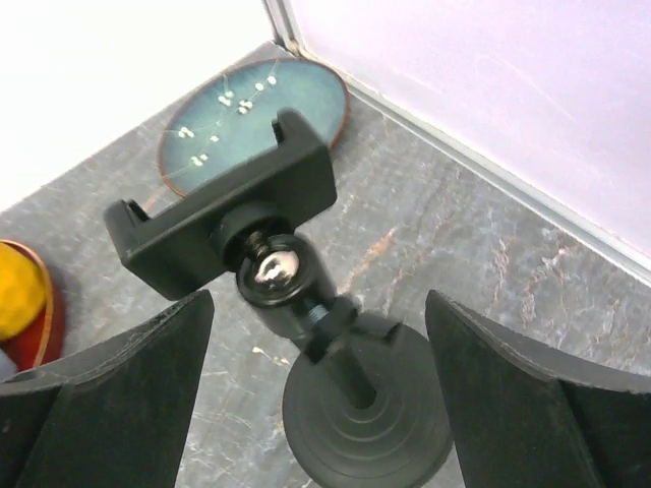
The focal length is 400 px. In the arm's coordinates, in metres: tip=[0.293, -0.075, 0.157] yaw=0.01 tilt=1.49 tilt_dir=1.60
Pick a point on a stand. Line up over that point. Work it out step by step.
Stand: at (364, 417)
Going straight down, the gripper lands at: (318, 300)
Error right in the image ≈ -0.009 m, after correcting for the viewing angle (in raw pixels, the point is right of the landing spot)
Error up in the image ≈ -0.014 m
Image right, in the arm's axes = (cos(yaw), sin(yaw)) = (cos(0.01), sin(0.01)) = (1.000, 0.010)
Image up, in the arm's axes = (-sin(yaw), cos(yaw)) = (-0.010, 1.000)
Move = error right * image right + error up * image up = -0.009 * (1.000, 0.010) + (-0.014) * (-0.010, 1.000) = (-0.009, -0.014) m
New position = tip + move = (0.293, -0.075) + (-0.009, -0.014) = (0.284, -0.089) m
Distance to move = sqrt((-0.009)^2 + (-0.014)^2) = 0.017 m
Lined up before the move (within 0.02 m)? 0.017 < 0.02, so yes
